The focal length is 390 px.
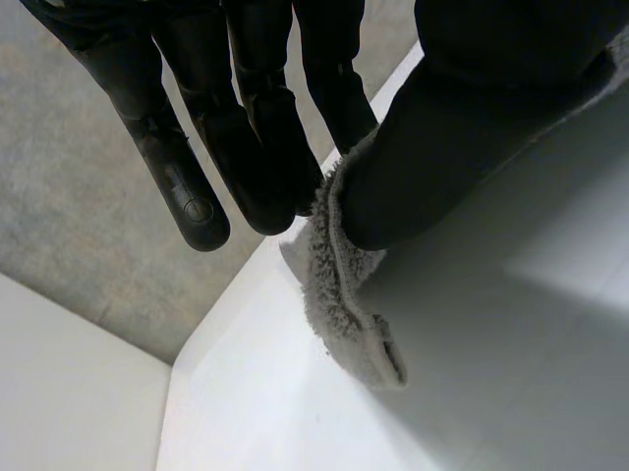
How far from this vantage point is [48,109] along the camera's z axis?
1.810 ft

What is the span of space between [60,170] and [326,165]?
1.331 ft

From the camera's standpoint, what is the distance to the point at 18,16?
0.522 m

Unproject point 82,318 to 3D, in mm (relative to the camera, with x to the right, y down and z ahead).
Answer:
(-365, 125, 600)

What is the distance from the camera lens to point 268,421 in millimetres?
296

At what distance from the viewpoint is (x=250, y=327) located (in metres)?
0.452

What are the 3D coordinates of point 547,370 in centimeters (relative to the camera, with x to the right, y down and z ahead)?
(9.3, 5.3, 15.3)

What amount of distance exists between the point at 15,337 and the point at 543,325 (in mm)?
573

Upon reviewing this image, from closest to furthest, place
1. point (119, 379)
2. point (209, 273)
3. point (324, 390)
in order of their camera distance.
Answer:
1. point (324, 390)
2. point (119, 379)
3. point (209, 273)

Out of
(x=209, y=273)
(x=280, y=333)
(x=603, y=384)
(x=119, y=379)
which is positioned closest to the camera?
(x=603, y=384)

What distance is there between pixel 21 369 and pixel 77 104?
368 millimetres

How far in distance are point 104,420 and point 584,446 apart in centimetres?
49.1

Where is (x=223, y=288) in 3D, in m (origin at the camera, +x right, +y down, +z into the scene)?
(-0.159, 0.087, 0.670)

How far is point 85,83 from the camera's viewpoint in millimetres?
557

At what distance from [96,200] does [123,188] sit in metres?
0.043

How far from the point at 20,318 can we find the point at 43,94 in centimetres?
31.6

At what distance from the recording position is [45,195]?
1.881ft

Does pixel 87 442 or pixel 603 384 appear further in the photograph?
pixel 87 442

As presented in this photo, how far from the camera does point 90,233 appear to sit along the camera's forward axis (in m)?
0.599

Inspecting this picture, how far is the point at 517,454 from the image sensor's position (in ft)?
0.469

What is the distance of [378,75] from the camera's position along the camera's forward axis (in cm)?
66.8

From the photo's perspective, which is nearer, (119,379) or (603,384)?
(603,384)

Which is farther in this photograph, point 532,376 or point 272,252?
point 272,252
